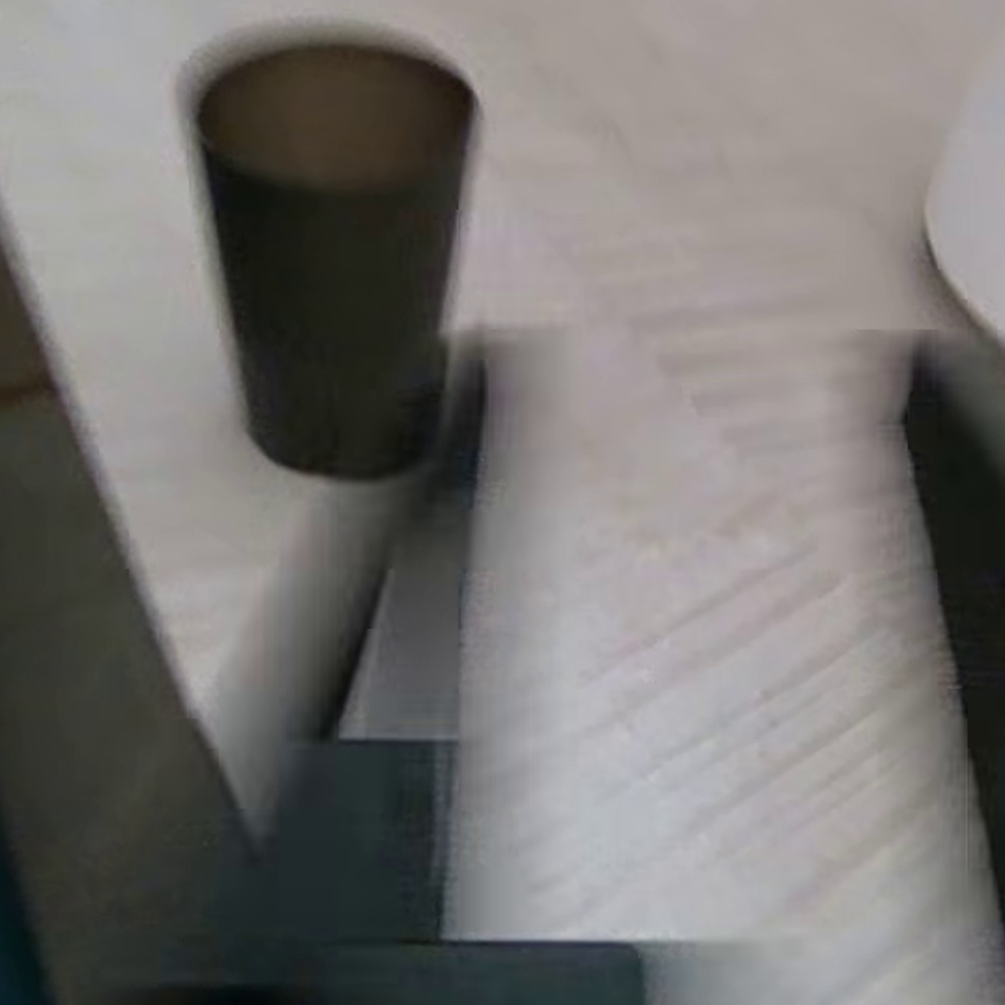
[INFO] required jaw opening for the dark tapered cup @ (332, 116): 0.06 meters
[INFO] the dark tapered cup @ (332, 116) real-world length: 0.13 meters
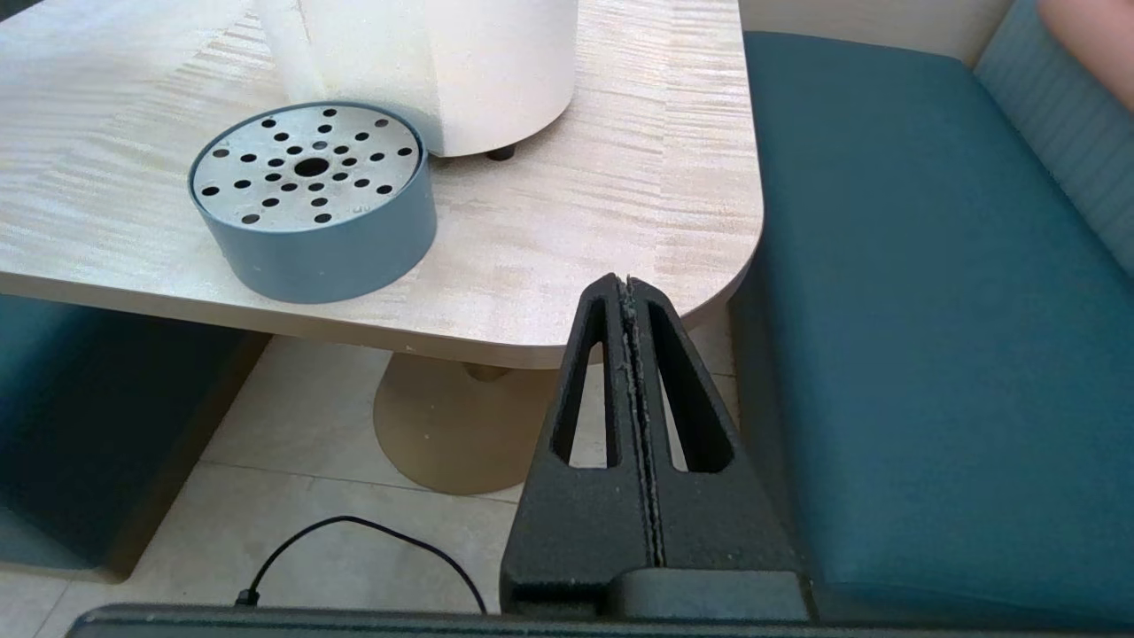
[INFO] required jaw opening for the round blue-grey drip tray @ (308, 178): 0.11 meters
